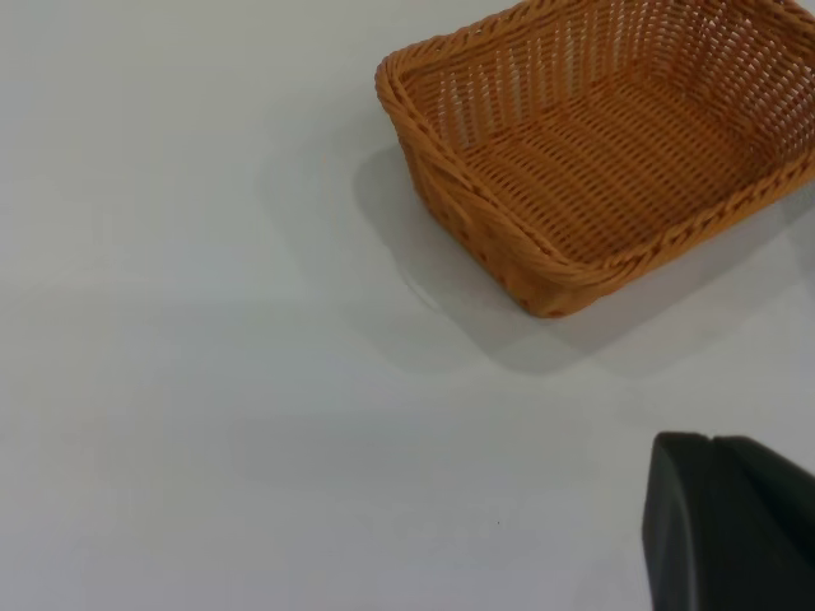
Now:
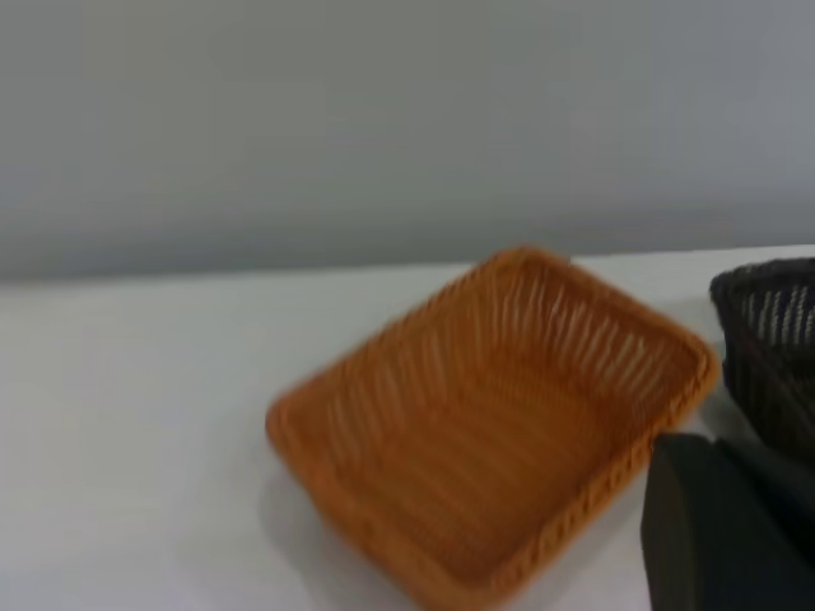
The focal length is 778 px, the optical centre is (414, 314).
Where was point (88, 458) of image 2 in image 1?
[183, 104]
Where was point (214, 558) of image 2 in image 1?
[304, 219]
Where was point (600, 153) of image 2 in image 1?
out of view
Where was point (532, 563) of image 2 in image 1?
[648, 258]
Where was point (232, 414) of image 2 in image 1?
[334, 87]
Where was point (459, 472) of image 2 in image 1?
[570, 181]
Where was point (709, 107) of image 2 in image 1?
out of view
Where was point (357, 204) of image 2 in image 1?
out of view
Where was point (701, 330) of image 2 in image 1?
out of view
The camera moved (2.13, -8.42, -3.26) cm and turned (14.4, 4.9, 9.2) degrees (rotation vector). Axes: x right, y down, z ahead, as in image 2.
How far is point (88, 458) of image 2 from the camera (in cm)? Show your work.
Match in image 1: (183, 104)
Lens distortion: small
With the camera's turn undone = (183, 104) rotated by (-14.4, -4.9, -9.2) degrees = (101, 345)
Shift in y = 345 - 458 = -113 px
Pixels from centre = 345 - 314 = 31 px
Depth = (focal length * move down - pixels from centre * move ahead) / shift = (778 * (-8.42) - 31 * (-3.26)) / (-113) = (-6550.76 - (-101.06)) / (-113) = -6449.7 / (-113) = 57.1 cm
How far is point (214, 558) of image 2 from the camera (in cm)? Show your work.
Match in image 1: (304, 219)
Lens distortion: small
With the camera's turn undone = (304, 219) rotated by (-14.4, -4.9, -9.2) degrees = (236, 440)
Shift in y = 440 - 558 = -118 px
Pixels from centre = 440 - 314 = 126 px
Depth = (focal length * move down - pixels from centre * move ahead) / shift = (778 * (-8.42) - 126 * (-3.26)) / (-118) = (-6550.76 - (-410.76)) / (-118) = -6140 / (-118) = 52.0 cm
